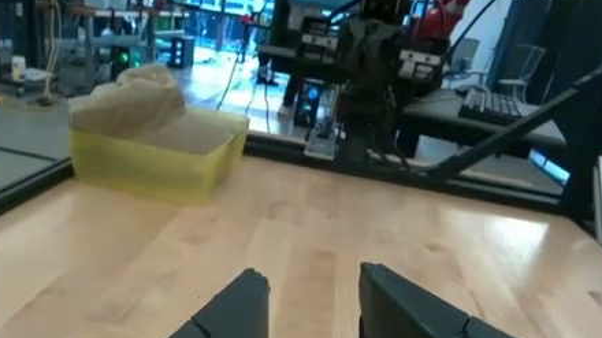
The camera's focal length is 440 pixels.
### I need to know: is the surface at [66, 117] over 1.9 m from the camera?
Yep.

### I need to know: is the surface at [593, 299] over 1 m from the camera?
Nope.

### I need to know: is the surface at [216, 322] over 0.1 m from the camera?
Nope.

